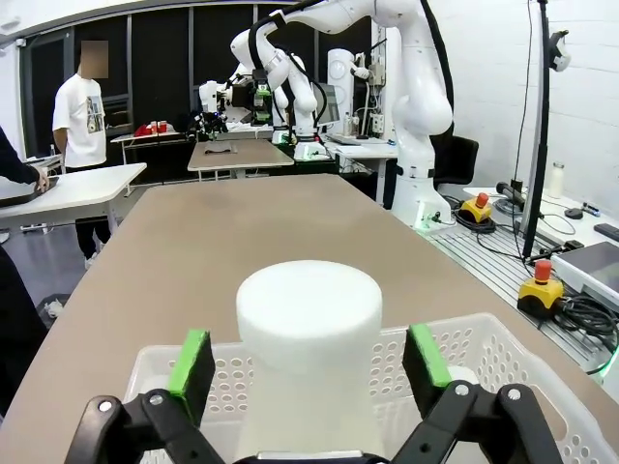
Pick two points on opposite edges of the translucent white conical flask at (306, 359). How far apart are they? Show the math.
True span ≈ 4.2 cm
Edges: (252, 360), (370, 358)
Span in pixels = √((370 - 252)² + (360 - 358)²) = 118 px
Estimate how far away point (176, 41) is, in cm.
379.3
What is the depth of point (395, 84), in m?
4.551
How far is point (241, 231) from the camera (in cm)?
64.9
